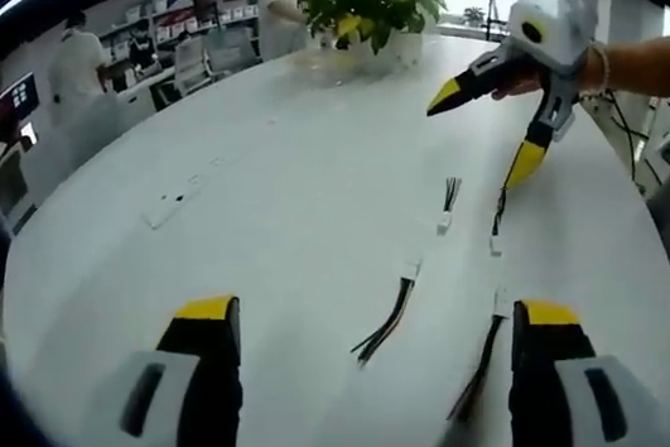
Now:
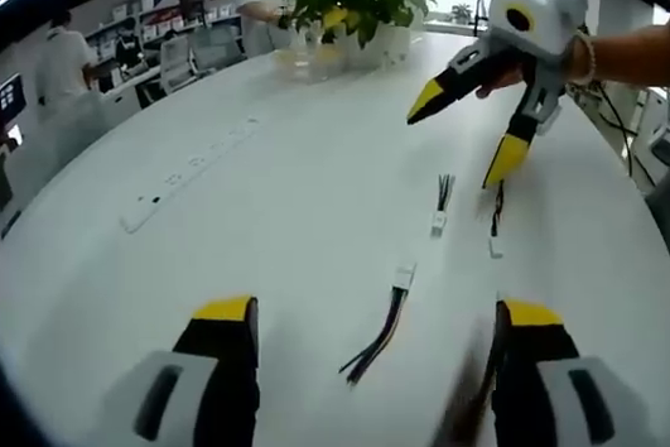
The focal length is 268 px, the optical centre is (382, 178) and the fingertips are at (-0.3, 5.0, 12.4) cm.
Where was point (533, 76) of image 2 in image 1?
[548, 85]
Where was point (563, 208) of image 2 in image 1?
[573, 212]
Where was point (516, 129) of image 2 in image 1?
[534, 136]
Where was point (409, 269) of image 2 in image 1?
[416, 263]
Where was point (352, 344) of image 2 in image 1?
[363, 328]
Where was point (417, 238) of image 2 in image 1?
[423, 235]
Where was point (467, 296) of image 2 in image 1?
[469, 288]
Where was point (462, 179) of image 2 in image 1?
[469, 183]
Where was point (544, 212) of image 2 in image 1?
[555, 215]
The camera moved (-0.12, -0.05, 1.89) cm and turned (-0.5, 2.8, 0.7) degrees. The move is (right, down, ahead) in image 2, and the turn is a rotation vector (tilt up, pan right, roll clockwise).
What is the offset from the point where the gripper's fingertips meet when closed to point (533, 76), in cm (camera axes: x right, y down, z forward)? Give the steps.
In image 1: (548, 85)
Lens distortion: too large to triangulate
Estimated depth ≈ 21.0 cm
Right of the camera ≈ 14.3 cm
Down from the camera ≈ -9.7 cm
Offset = (right, down, depth) - fingertips = (14.3, -9.7, 21.0) - (-0.3, 5.0, 12.4) = (14.6, -14.7, 8.6) cm
Is that point where the fingertips would close? no
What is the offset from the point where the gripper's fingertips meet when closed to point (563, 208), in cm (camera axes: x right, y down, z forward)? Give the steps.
In image 1: (573, 212)
Lens distortion: too large to triangulate
Estimated depth ≈ 22.2 cm
Right of the camera ≈ 18.2 cm
Down from the camera ≈ 3.0 cm
Offset = (right, down, depth) - fingertips = (18.2, 3.0, 22.2) - (-0.3, 5.0, 12.4) = (18.5, -2.0, 9.8) cm
Is that point where the fingertips would close? no
